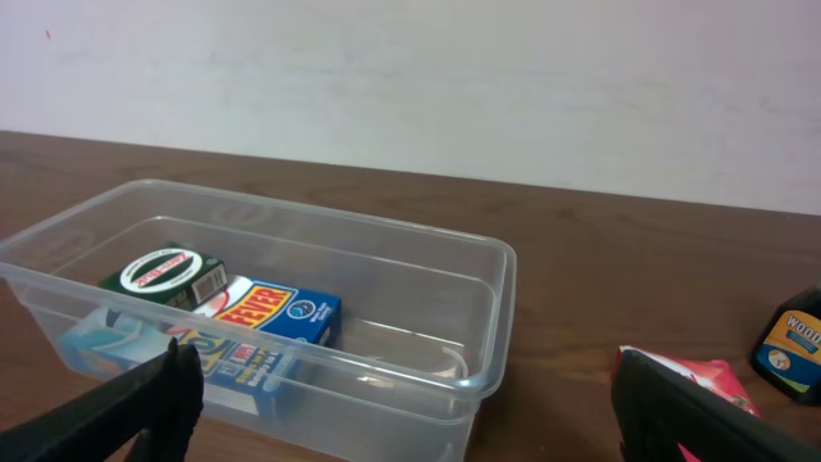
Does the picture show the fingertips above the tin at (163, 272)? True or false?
False.
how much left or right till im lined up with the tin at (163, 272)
It's 184 millimetres to the left.
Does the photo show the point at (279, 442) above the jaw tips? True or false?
False.
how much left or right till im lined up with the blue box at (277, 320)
It's 95 millimetres to the left.
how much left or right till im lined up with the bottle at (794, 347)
It's 271 millimetres to the right.
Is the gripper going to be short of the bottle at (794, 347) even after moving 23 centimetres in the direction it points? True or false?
False
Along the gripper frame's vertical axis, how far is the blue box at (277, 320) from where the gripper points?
The gripper should go 114 millimetres down.
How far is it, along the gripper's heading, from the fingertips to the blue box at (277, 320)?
It's 175 millimetres.
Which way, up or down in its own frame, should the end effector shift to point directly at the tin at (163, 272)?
Move the gripper down.
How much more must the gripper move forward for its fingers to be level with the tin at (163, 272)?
Estimated 196 millimetres.
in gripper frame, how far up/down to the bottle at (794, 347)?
It's 124 millimetres down.
